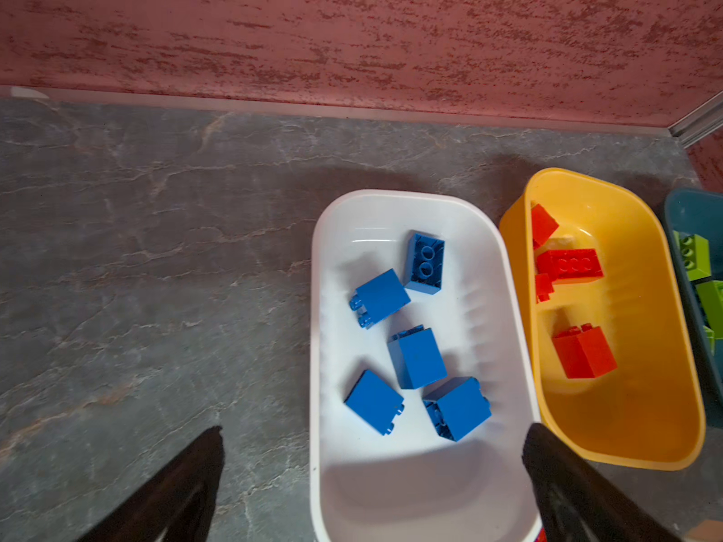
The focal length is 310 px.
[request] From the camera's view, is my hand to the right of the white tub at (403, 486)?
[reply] Nope.
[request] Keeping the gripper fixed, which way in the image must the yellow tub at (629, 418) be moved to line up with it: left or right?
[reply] Left.
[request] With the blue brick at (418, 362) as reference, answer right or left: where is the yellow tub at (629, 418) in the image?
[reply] Right.
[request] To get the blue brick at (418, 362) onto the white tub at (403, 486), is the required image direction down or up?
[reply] Down.
